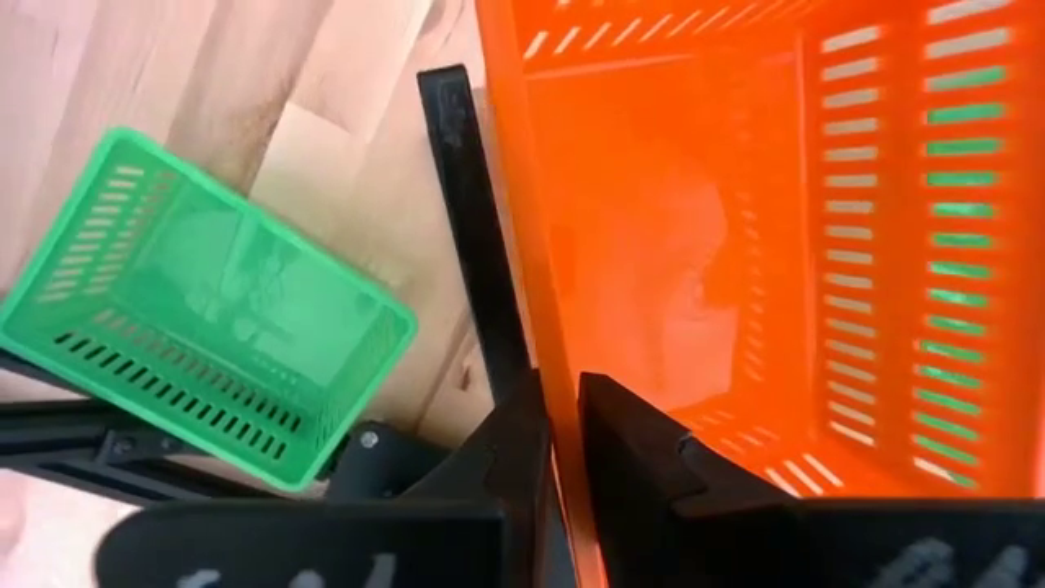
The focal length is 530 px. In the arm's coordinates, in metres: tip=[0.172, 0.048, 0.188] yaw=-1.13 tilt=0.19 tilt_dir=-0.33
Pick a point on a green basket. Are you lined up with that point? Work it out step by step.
Green basket: pixel (180, 304)
Spot straight below the gripper: (489, 252)
Gap right in the picture ≈ -0.169 m
Gap up in the picture ≈ -0.026 m
Picture right, in the arm's axes = (cos(yaw), sin(yaw)) = (cos(-1.13), sin(-1.13)) = (0.427, -0.904)
Picture up, in the arm's axes = (-sin(yaw), cos(yaw)) = (0.904, 0.427)
Move = gap right × picture right + gap up × picture up = -0.169 × (0.427, -0.904) + (-0.026) × (0.904, 0.427) = (-0.096, 0.142) m
Target = tip + move = (0.172, 0.048) + (-0.096, 0.142) = (0.076, 0.190) m
Distance to move = √((-0.096)² + 0.142²) = 0.171 m
Lined up (within 0.02 m)? 0.171 ≥ 0.02, so no
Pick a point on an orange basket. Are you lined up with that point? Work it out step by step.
Orange basket: pixel (774, 177)
Spot straight below the gripper: (489, 252)
Gap right in the picture ≈ 0.104 m
Gap up in the picture ≈ 0.043 m
Picture right, in the arm's axes = (cos(yaw), sin(yaw)) = (cos(-1.13), sin(-1.13)) = (0.427, -0.904)
Picture up, in the arm's axes = (-sin(yaw), cos(yaw)) = (0.904, 0.427)
Move = gap right × picture right + gap up × picture up = 0.104 × (0.427, -0.904) + 0.043 × (0.904, 0.427) = (0.083, -0.076) m
Target = tip + move = (0.172, 0.048) + (0.083, -0.076) = (0.255, -0.028) m
Distance to move = √(0.083² + (-0.076)²) = 0.113 m
Lined up (within 0.02 m)? 0.113 ≥ 0.02, so no
